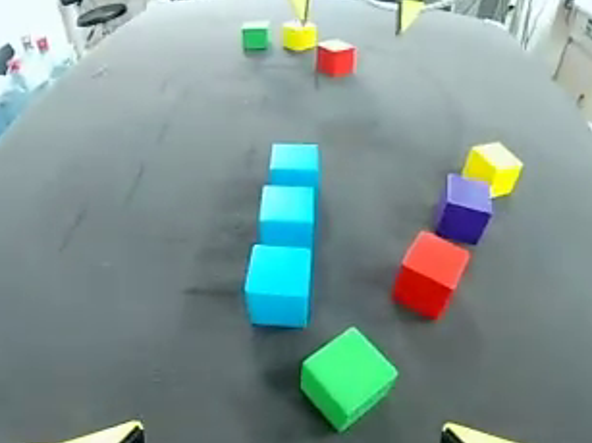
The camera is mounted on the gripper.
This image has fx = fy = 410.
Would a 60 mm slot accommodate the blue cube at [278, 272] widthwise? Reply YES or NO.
YES
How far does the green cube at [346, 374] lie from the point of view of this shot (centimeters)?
It's 16.7 cm away.
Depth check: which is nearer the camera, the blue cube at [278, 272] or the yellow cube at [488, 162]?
The blue cube is nearer the lens.
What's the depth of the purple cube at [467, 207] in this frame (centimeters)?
The camera is 22.8 cm from the purple cube at [467, 207].
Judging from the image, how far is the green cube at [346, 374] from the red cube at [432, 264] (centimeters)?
That's roughly 7.7 cm.
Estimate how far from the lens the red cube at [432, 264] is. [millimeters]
It's roughly 201 mm from the lens.
